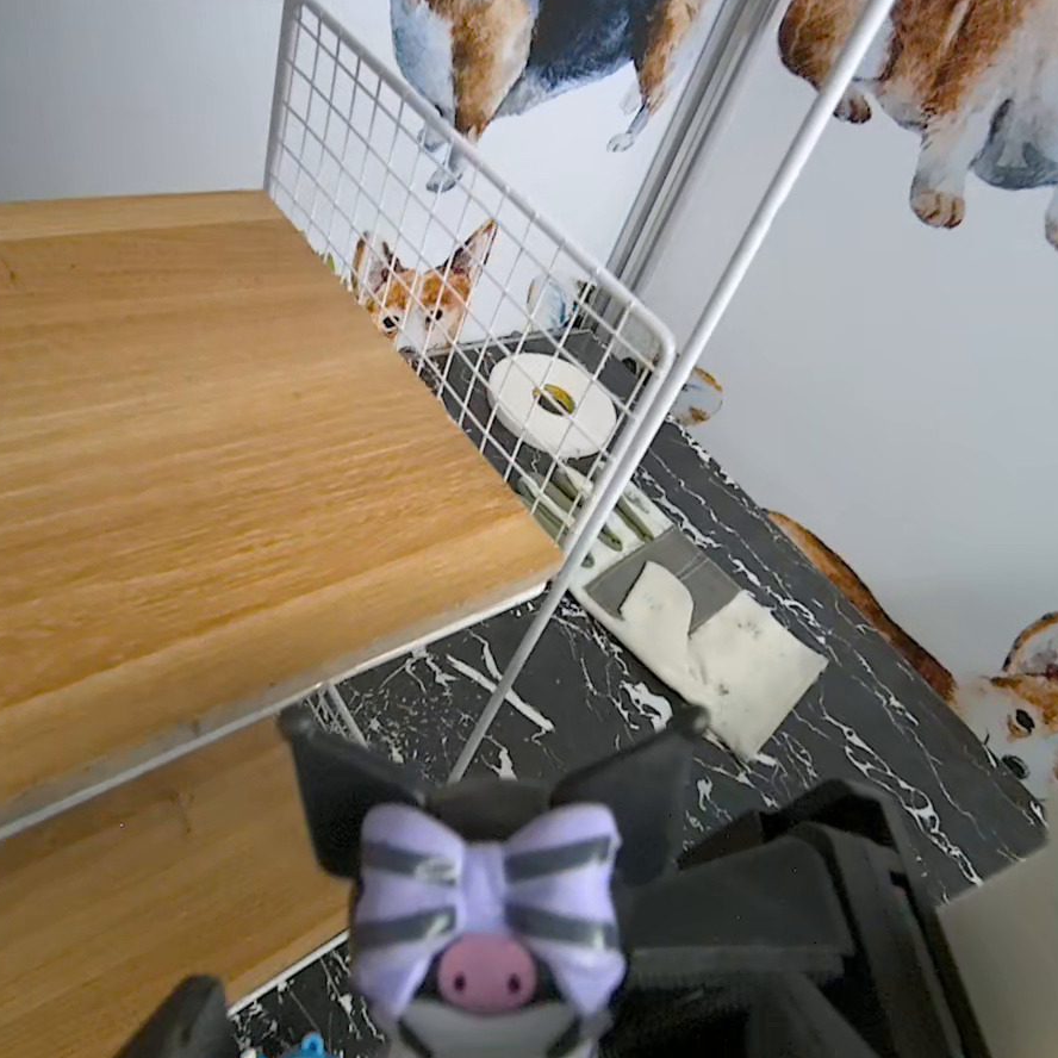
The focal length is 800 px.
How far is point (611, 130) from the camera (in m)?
0.704
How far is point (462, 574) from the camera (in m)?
0.218
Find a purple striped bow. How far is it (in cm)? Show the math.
Position in the image: (445, 887)
Endpoints: (354, 914), (612, 903)
Size in the image = √((612 - 354)² + (914 - 903)²) = 258 px
Actual size ≈ 2.8 cm
Depth = focal length × actual size / size in the image = 800 × 2.8 / 258 = 8.7 cm
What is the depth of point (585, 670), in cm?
55.6
